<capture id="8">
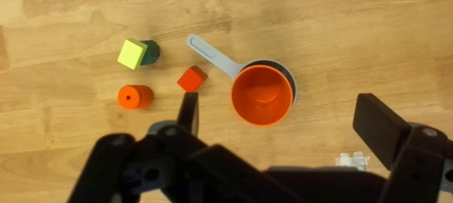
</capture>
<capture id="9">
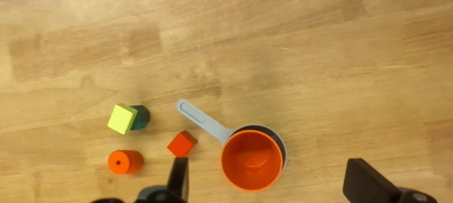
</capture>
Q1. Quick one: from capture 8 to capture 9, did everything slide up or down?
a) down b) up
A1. a

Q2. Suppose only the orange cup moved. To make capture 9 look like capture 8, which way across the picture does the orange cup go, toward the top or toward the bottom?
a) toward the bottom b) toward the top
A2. b

